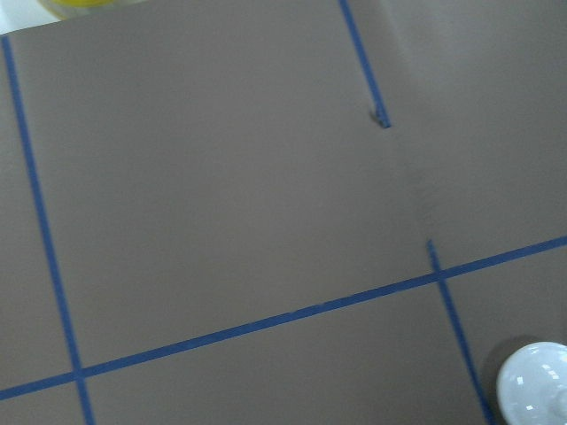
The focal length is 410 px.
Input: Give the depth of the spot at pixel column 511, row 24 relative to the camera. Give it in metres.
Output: about 0.48 metres
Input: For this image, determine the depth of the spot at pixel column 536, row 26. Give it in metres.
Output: about 0.48 metres
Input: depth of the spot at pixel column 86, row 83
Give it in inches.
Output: about 19 inches
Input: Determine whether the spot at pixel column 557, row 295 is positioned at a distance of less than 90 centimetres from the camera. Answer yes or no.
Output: yes
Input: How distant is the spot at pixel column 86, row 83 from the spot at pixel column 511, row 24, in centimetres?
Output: about 50 centimetres
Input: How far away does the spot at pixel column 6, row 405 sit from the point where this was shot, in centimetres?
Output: about 43 centimetres
